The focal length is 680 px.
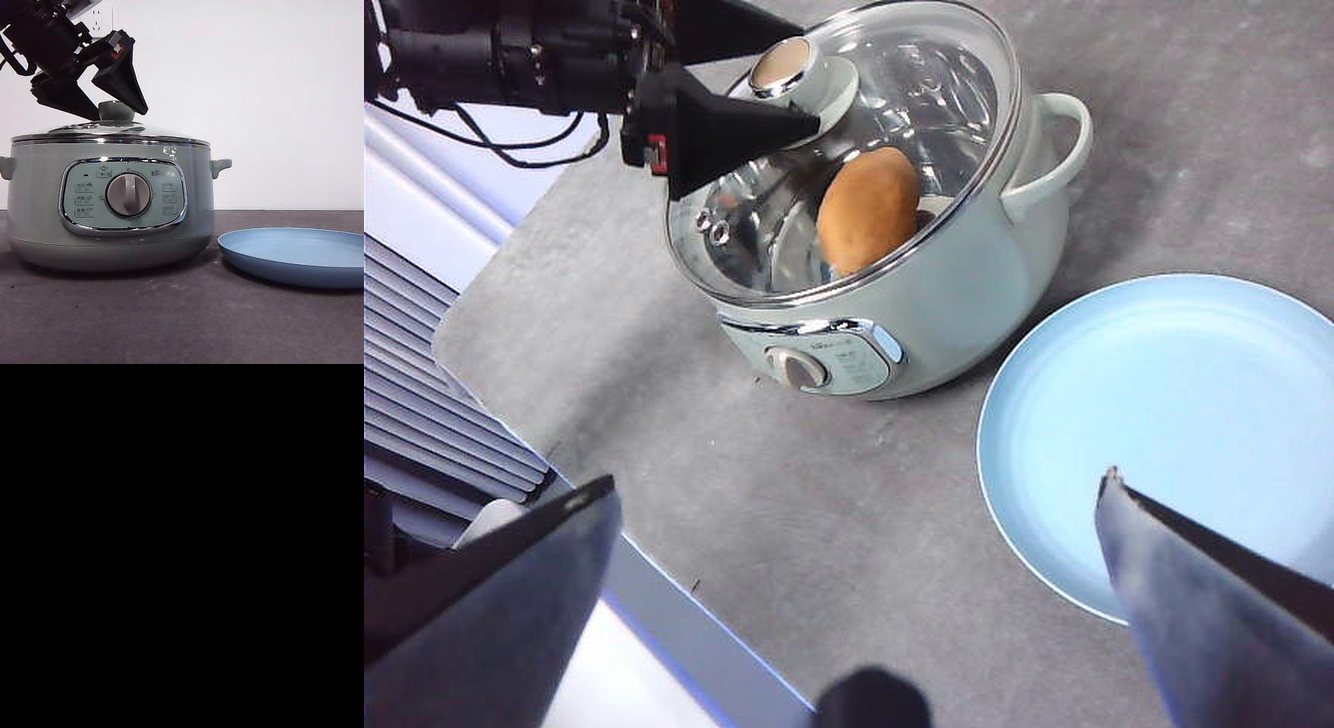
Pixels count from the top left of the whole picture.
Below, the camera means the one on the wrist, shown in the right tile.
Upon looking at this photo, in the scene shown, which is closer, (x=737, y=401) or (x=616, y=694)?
(x=616, y=694)

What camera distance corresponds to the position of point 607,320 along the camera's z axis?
2.178ft

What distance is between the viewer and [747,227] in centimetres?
47.8

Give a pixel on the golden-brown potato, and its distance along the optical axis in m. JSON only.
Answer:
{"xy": [868, 206], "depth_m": 0.431}

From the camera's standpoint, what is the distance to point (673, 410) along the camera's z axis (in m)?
0.563

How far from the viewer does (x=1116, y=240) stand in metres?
0.459

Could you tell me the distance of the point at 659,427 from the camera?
0.561 m

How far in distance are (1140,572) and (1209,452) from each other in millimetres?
285

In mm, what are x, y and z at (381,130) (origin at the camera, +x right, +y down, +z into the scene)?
(-873, -420, 1242)

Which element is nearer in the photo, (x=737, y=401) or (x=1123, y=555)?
(x=1123, y=555)

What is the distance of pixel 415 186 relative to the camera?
131.0 cm

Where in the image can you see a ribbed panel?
[440, 394]

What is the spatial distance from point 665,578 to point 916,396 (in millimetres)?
219

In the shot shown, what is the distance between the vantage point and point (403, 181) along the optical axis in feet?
4.250

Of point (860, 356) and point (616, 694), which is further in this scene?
point (616, 694)

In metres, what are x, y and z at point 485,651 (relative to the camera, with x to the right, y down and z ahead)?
(-0.049, 0.038, 0.090)

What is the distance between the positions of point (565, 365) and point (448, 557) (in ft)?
1.995

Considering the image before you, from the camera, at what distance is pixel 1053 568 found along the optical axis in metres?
0.363

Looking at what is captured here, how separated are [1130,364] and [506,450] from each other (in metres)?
1.554
